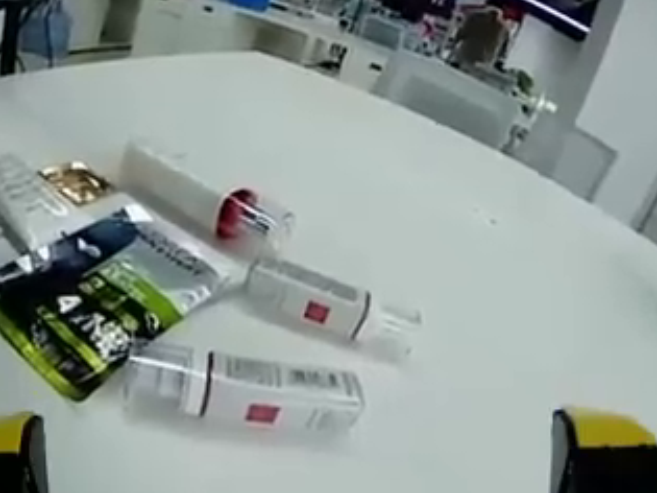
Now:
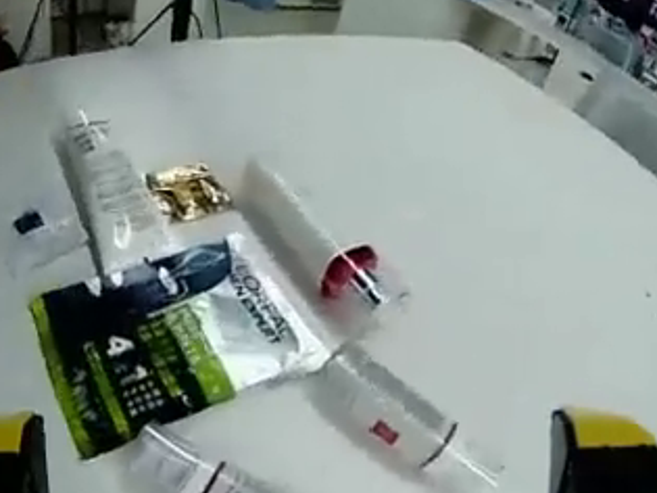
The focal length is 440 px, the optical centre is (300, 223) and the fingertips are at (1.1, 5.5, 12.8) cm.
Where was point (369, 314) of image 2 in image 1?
[263, 240]
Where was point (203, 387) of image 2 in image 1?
[156, 316]
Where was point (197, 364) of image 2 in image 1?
[144, 300]
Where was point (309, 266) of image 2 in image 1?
[200, 217]
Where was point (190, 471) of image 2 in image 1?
[185, 376]
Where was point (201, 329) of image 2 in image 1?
[134, 274]
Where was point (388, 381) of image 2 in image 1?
[304, 274]
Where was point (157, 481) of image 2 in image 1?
[159, 394]
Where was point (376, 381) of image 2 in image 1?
[294, 276]
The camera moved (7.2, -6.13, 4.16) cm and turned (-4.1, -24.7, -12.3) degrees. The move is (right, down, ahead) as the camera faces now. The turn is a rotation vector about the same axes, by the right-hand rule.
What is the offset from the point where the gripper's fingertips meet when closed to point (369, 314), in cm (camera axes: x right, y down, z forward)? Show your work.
Match in image 1: (263, 240)
Lens distortion: small
Without the rotation = (263, 240) rotated by (4.1, 24.7, 12.3) degrees = (458, 221)
Shift in y = 221 - 314 = -93 px
Pixels from centre = 221 - 223 = -2 px
Depth = (focal length · move down - pixels from centre · move ahead) / shift = (440 · (-6.13) - (-2) · 4.16) / (-93) = (-2697.2 - (-8.32)) / (-93) = -2688.88 / (-93) = 28.9 cm
Right of the camera ≈ 4.6 cm
Down from the camera ≈ 6.2 cm
Offset = (right, down, depth) - fingertips = (4.6, 6.2, 28.9) - (1.1, 5.5, 12.8) = (3.5, 0.7, 16.1) cm
Between the fingers? no
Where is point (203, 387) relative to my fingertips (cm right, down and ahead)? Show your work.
Match in image 1: (156, 316)
Lens distortion: small
Without the rotation = (156, 316) rotated by (4.1, 24.7, 12.3) degrees = (338, 269)
Shift in x = 338 - 203 = 135 px
Pixels from centre = 338 - 300 = 38 px
Depth = (focal length · move right - pixels from centre · move ahead) / shift = (440 · 7.2 - 38 · 4.16) / 135 = (3168 - 158.08) / 135 = 3009.92 / 135 = 22.3 cm
Right of the camera ≈ -5.3 cm
Down from the camera ≈ 8.9 cm
Offset = (right, down, depth) - fingertips = (-5.3, 8.9, 22.3) - (1.1, 5.5, 12.8) = (-6.4, 3.4, 9.5) cm
Between the fingers? no
